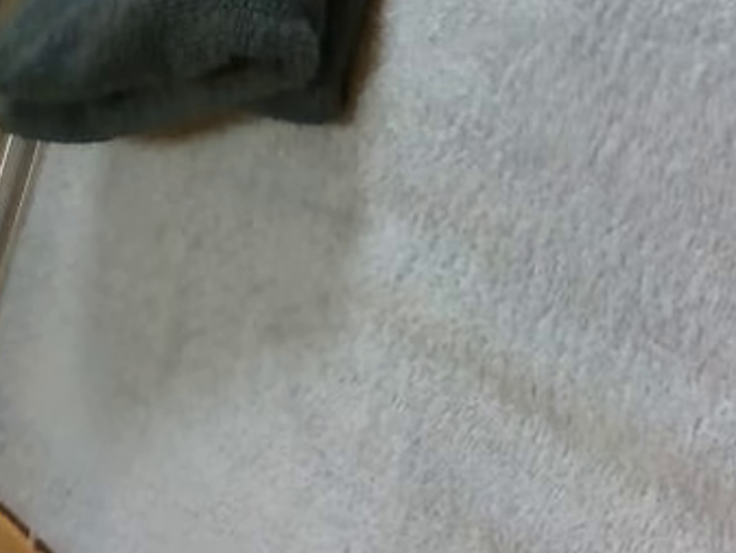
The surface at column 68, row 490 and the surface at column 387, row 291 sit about 18.8 cm from each other.
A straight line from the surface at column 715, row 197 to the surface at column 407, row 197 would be 10.8 cm long.
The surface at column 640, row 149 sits 34.0 cm from the camera.
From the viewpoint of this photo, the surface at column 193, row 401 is 46.9 cm away.
